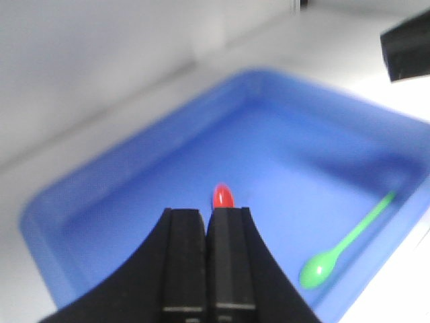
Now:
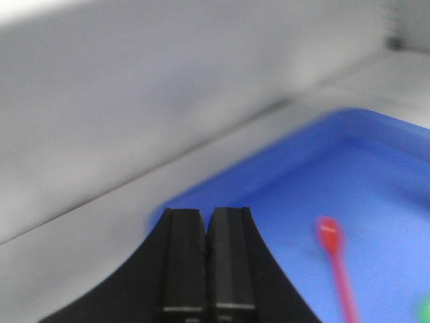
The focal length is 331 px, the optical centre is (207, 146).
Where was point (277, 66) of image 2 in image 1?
[181, 25]
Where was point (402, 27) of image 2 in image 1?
out of view
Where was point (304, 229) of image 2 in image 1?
[201, 199]
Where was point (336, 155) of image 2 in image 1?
[239, 118]
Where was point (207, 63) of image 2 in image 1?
[97, 19]
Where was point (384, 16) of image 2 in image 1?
out of view
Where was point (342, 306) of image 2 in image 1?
hidden
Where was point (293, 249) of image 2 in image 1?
hidden
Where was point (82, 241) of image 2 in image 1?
out of view
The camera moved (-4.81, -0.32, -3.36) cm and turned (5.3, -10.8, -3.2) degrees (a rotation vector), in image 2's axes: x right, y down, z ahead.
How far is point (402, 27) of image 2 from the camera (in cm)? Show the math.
In image 1: out of view, so can't triangulate
Estimated depth ≈ 63.5 cm
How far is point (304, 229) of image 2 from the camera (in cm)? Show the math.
In image 1: (201, 199)
Lens distortion: small
Without the rotation = (201, 199) rotated by (-5.3, 10.8, 3.2) degrees = (261, 233)
Shift in x = 261 - 304 = -43 px
Pixels from centre = 261 - 207 = 54 px
Depth = (focal length × move right - pixels from centre × move ahead) / shift = (331 × (-4.81) - 54 × (-3.36)) / (-43) = (-1592.11 - (-181.44)) / (-43) = -1410.67 / (-43) = 32.8 cm
